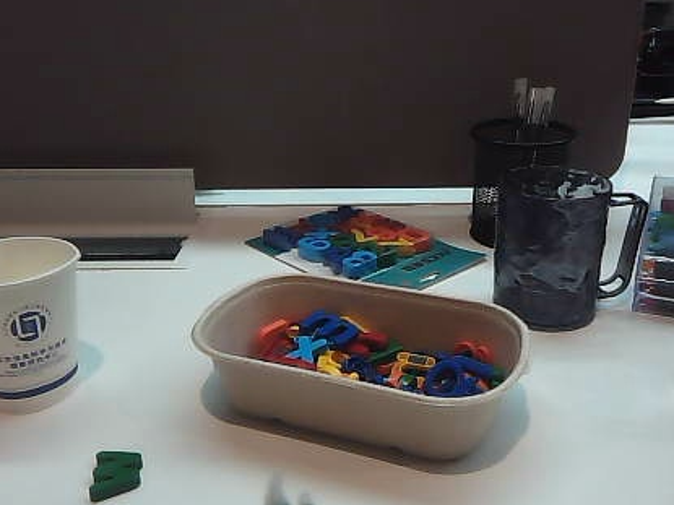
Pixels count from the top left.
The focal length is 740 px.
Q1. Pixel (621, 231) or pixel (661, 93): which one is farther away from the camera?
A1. pixel (661, 93)

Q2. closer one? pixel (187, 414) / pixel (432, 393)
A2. pixel (432, 393)

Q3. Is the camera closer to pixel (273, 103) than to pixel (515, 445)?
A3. no

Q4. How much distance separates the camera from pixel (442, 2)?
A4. approx. 66.0cm

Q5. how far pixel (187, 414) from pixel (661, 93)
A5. approx. 92.3cm

